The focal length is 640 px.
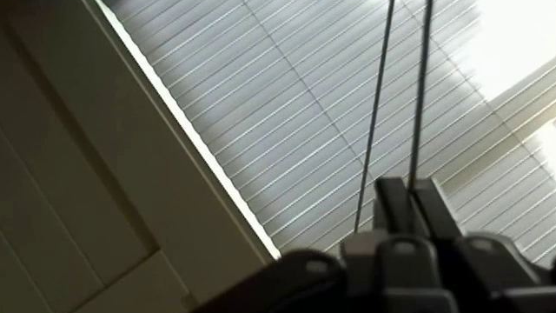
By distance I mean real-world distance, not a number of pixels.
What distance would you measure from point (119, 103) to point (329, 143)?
31.7 cm

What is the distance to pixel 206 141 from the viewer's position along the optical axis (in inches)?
37.69

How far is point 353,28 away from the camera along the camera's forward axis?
3.147 ft

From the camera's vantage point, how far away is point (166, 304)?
92.3 cm

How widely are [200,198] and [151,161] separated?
0.297ft

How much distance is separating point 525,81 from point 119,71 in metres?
0.60

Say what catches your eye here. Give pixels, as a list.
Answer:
- thin wire hanger (429, 9)

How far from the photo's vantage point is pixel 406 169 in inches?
36.93

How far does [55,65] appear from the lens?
957 mm

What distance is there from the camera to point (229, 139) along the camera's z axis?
3.136ft

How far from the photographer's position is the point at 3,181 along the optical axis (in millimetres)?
951

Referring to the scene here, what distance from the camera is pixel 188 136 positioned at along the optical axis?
0.94 meters

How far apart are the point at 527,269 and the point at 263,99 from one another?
2.777 feet

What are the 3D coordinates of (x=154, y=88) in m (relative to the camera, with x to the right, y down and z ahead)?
(-0.184, -0.102, 0.950)

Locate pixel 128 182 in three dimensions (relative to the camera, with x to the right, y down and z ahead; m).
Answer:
(-0.219, 0.037, 0.940)
